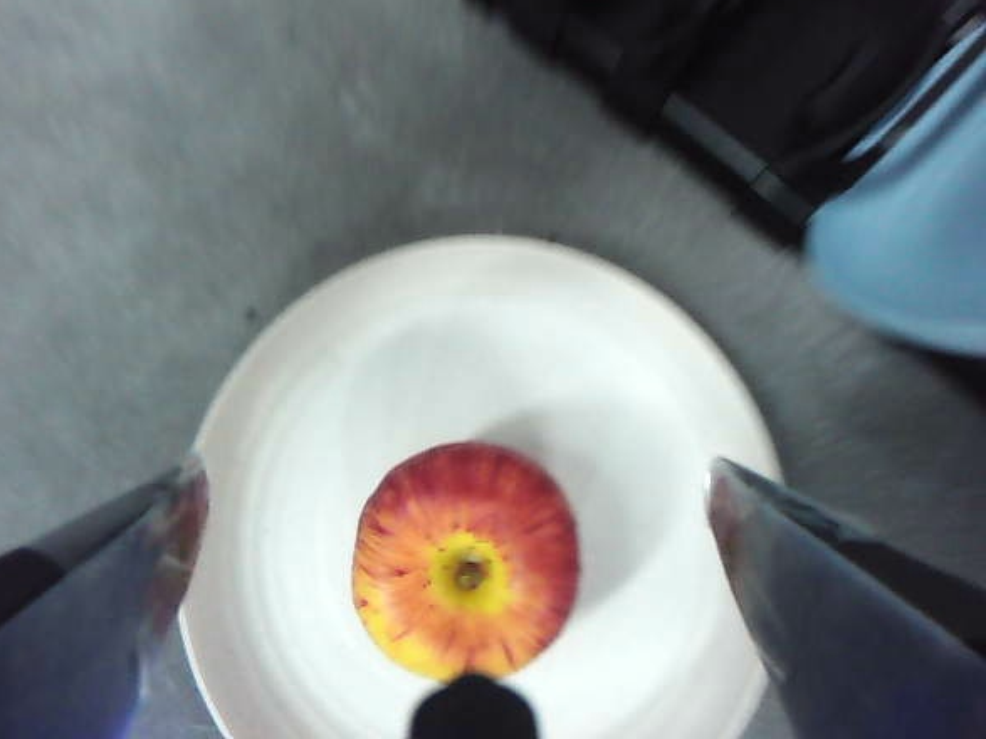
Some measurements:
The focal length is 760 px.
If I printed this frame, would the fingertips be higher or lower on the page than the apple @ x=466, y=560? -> Higher
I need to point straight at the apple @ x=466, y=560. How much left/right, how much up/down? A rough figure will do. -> Right by 0 centimetres, down by 6 centimetres
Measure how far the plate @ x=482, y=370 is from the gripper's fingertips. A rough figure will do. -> Approximately 15 centimetres
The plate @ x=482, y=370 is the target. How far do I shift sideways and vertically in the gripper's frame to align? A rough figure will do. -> Right by 1 centimetre, down by 4 centimetres
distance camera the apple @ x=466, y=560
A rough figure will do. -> Approximately 21 centimetres
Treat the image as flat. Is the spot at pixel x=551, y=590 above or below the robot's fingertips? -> Below
